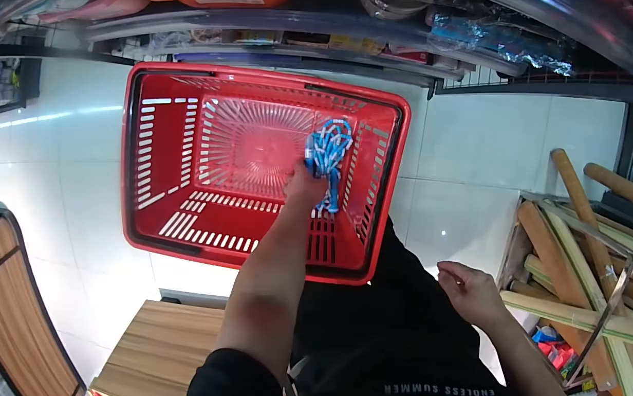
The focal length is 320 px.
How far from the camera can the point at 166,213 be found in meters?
0.585

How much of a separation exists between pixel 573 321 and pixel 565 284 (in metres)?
0.154

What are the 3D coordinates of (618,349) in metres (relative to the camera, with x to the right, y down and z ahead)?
(0.991, 0.530, 0.602)

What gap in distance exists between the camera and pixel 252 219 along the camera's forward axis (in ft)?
2.149

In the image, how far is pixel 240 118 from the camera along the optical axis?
2.277ft

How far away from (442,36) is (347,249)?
1.326ft

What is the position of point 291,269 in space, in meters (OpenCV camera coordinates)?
(-0.035, 0.093, 0.413)

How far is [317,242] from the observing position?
2.002 ft

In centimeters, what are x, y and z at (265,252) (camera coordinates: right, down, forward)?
(-7.0, 7.1, 42.1)

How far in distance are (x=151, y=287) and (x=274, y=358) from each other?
1.310 m

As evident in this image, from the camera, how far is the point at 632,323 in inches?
24.20

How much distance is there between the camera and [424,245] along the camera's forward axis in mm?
1335

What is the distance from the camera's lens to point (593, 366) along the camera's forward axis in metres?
0.660

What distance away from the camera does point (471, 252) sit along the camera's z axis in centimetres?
132.0

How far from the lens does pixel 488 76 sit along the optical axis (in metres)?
0.622
